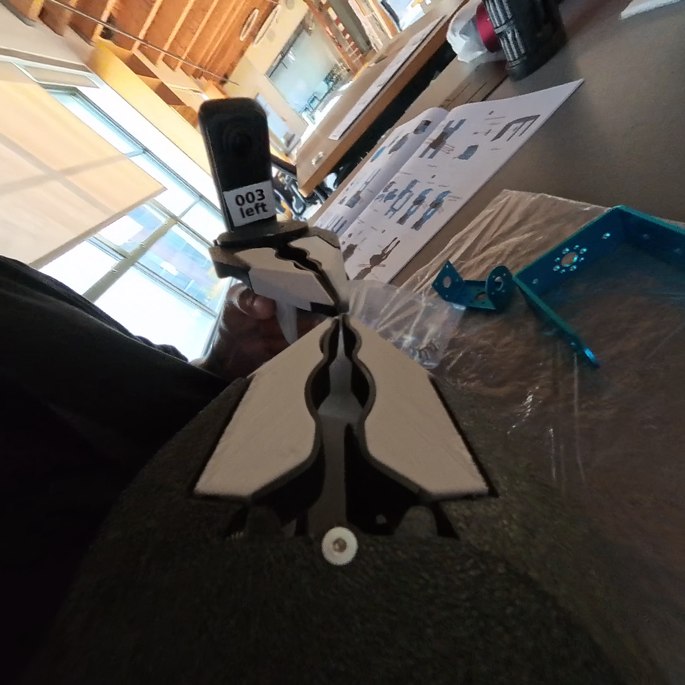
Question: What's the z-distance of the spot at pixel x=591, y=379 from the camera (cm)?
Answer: 14.1 cm

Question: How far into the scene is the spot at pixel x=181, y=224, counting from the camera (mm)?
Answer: 3587 mm

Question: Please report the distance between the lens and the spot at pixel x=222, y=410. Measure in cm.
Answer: 8.3 cm

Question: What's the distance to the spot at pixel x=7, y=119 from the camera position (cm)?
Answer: 219.3 cm

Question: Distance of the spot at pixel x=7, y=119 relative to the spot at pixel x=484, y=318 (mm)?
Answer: 3513 mm

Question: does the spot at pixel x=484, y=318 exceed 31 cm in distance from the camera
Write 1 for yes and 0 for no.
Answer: 0

